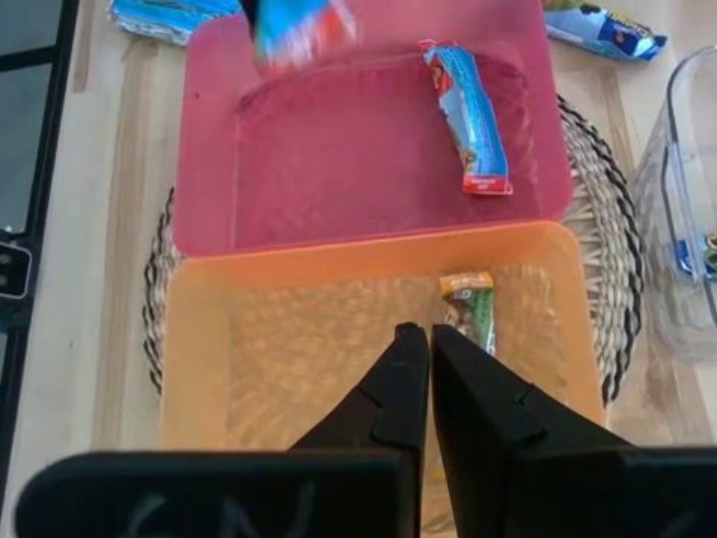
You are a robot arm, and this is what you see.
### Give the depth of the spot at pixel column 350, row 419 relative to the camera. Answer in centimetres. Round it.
7 cm

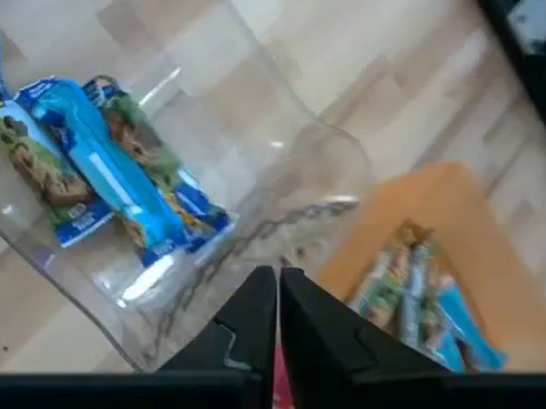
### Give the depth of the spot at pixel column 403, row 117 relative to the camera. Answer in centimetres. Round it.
41 cm

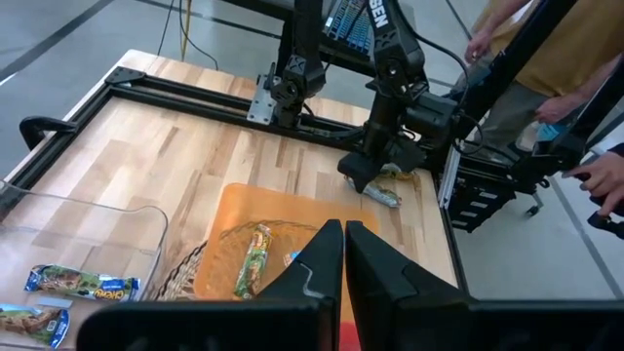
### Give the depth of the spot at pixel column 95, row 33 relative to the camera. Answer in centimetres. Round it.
217 cm

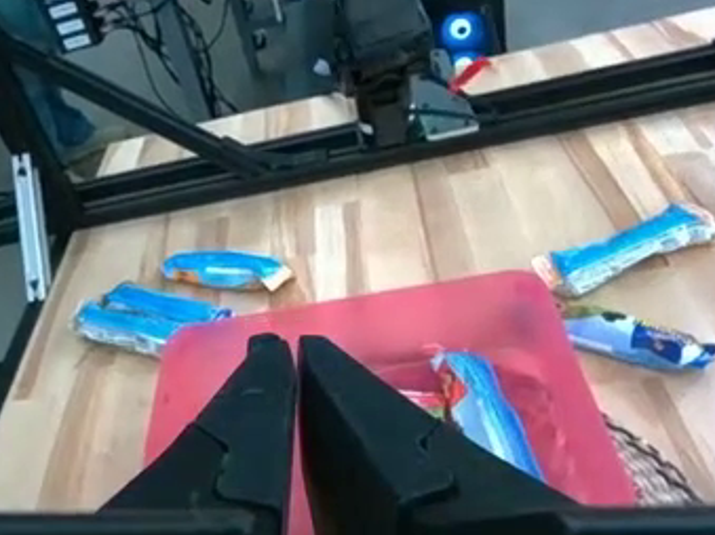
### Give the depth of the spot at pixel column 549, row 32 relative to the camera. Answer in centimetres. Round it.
277 cm

